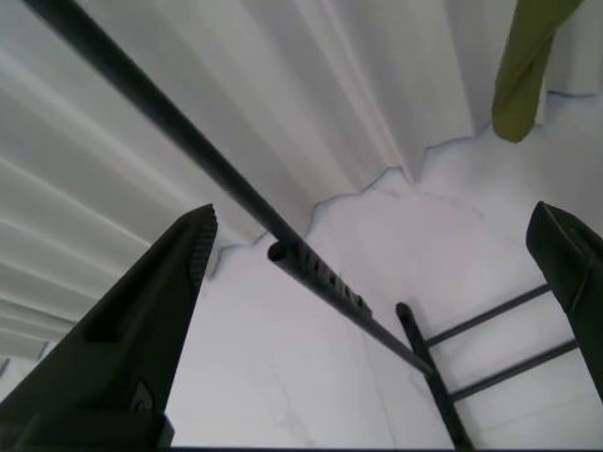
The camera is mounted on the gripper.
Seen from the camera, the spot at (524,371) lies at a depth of 35.5 inches.
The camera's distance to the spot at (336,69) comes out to 40.7 inches.
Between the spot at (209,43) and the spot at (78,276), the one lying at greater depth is the spot at (78,276).
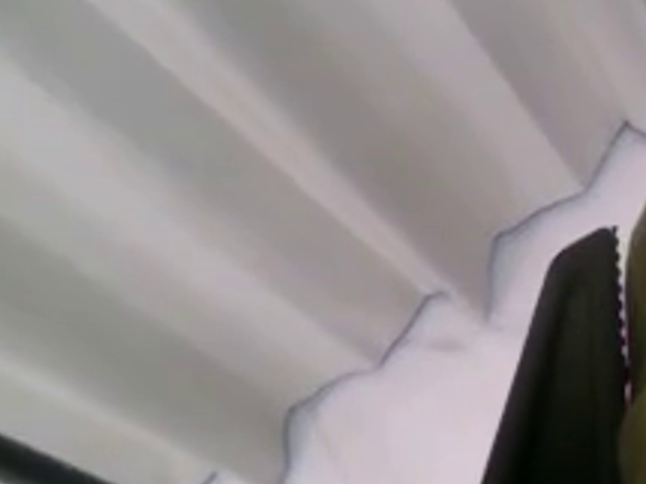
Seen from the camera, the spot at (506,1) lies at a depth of 49.3 inches.
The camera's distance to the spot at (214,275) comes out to 53.3 inches.
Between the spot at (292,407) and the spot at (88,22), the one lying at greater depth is the spot at (292,407).
